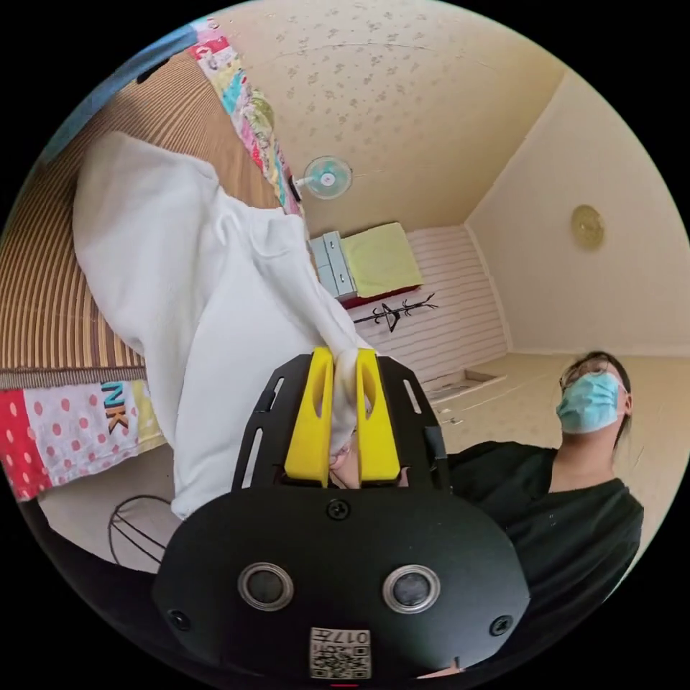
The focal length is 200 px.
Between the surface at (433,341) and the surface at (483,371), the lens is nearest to the surface at (483,371).
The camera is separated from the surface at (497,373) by 2.06 m.
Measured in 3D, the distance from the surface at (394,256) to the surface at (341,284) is 0.86 m.
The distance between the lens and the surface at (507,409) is 1.26 m.
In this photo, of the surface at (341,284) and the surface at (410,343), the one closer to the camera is the surface at (341,284).
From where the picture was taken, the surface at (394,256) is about 2.59 m away.
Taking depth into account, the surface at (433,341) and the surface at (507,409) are 1.70 m apart.
